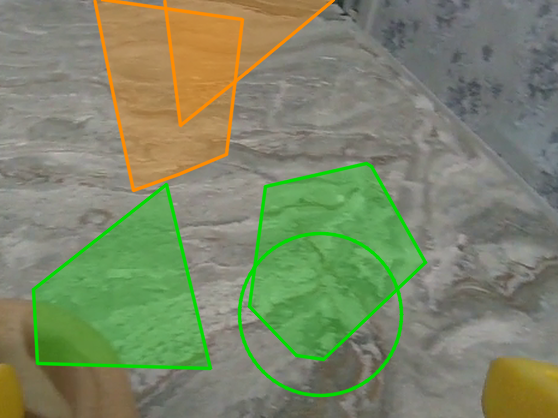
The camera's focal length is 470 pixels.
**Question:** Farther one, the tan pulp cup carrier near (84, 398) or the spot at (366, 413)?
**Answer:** The spot at (366, 413).

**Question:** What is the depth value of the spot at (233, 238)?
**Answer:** Roughly 8.7 in.

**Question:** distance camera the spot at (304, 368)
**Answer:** Roughly 7.1 in.

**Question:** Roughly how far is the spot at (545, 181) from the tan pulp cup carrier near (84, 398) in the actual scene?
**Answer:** Roughly 13.7 in.

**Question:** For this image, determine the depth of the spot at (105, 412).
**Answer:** Roughly 4.0 in.

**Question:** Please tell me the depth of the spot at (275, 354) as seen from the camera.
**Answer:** Roughly 7.2 in.

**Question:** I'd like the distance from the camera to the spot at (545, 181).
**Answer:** Roughly 13.8 in.

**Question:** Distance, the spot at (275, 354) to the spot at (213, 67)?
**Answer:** Roughly 8.8 in.

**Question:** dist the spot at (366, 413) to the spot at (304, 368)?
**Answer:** Roughly 1.1 in.

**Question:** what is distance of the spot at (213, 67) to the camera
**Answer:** Roughly 13.1 in.

